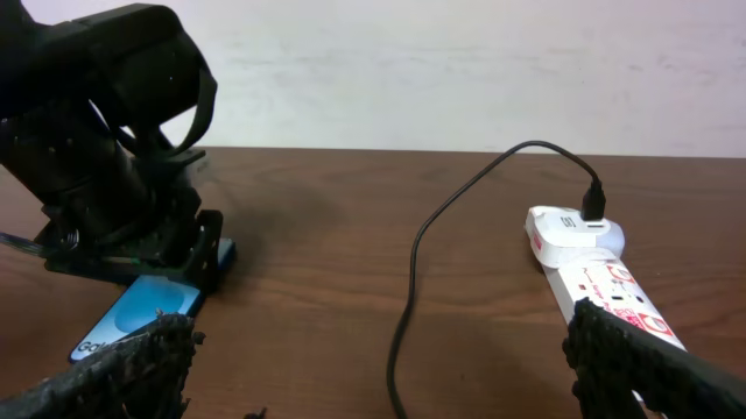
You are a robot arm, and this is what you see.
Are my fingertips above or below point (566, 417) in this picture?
above
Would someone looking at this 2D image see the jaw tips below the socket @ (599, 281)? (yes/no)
yes
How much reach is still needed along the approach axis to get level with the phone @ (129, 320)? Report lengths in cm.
16.9 centimeters
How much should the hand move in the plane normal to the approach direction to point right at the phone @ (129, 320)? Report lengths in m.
0.199 meters left, 0.142 meters down
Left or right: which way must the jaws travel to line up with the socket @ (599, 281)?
right
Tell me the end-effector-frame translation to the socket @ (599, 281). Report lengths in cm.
18.6 centimeters right, 11.0 centimeters down, 18.3 centimeters forward
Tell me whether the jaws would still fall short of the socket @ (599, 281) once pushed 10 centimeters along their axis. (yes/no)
yes
